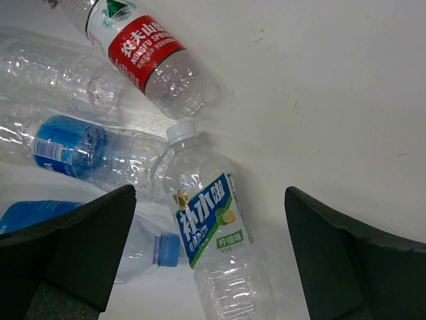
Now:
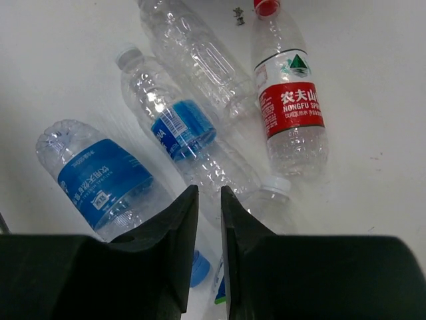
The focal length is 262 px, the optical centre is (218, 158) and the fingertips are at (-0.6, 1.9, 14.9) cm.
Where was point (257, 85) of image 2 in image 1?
[102, 54]
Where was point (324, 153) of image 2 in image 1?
[197, 73]
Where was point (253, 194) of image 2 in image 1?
[168, 154]
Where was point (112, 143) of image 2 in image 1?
[21, 203]
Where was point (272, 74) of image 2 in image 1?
[101, 36]
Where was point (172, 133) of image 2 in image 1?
[55, 159]
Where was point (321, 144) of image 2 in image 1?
[188, 67]
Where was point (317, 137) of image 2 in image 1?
[179, 64]
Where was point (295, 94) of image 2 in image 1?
[132, 39]
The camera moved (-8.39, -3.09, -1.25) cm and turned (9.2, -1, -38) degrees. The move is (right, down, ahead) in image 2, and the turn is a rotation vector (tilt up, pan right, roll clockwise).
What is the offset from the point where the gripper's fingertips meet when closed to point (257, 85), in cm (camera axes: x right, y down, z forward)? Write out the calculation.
Match in image 1: (102, 54)
Lens distortion: small
Corrected for the turn = (102, 54) rotated by (-9.2, 1, 38) degrees = (184, 54)
Parallax in x = 184 - 257 = -73 px
Pixels from centre = 184 - 218 = -34 px
Depth = (focal length · move right - pixels from centre · move ahead) / parallax = (262 · (-8.39) - (-34) · (-1.25)) / (-73) = (-2198.18 - 42.5) / (-73) = -2240.68 / (-73) = 30.7 cm
Right of the camera = (x - centre x) · depth / focal length = (257 - 218) · 30.7 / 262 = 4.6 cm
Down from the camera = (y - centre y) · depth / focal length = (85 - 158) · 30.7 / 262 = -8.6 cm
From the fingertips = (right, down, depth) - fingertips = (4.6, -8.6, 30.7) - (-0.6, 1.9, 14.9) = (5.2, -10.5, 15.8) cm
Would the fingertips close on that exact spot? no
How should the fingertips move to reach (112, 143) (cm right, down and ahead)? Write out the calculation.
Match in image 1: (21, 203)
Lens distortion: small
Corrected for the turn = (21, 203) rotated by (-9.2, 1, 38) degrees = (28, 113)
Parallax in x = 28 - 112 = -84 px
Pixels from centre = 28 - 218 = -190 px
Depth = (focal length · move right - pixels from centre · move ahead) / parallax = (262 · (-8.39) - (-190) · (-1.25)) / (-84) = (-2198.18 - 237.5) / (-84) = -2435.68 / (-84) = 29.0 cm
Right of the camera ≈ -11.9 cm
Down from the camera ≈ -1.7 cm
From the fingertips = (right, down, depth) - fingertips = (-11.9, -1.7, 29.0) - (-0.6, 1.9, 14.9) = (-11.3, -3.6, 14.1) cm
Would the fingertips close on that exact spot? no
